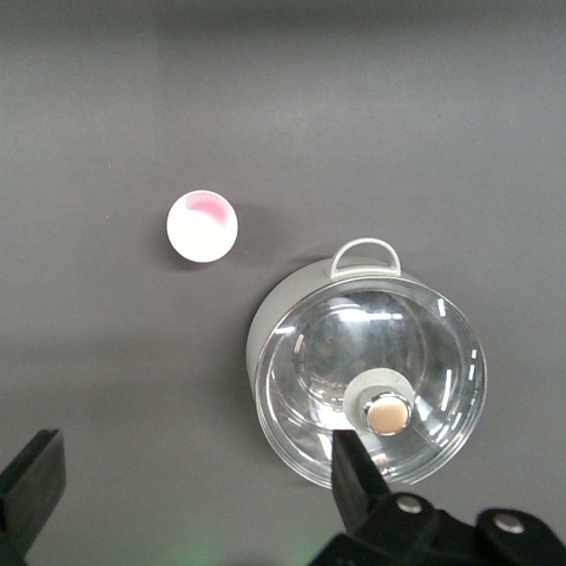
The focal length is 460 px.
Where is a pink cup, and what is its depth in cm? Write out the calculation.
Pixel: (202, 225)
Edge pixels: (202, 190), (202, 263)
Size in pixels = 263 − 190 = 73 px
Real size ≈ 8.4 cm
Depth = focal length × real size / size in pixels = 460 × 8.4 / 73 = 52.9 cm
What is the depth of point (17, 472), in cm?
12.2
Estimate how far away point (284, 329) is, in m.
0.476
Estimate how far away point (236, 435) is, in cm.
63.0
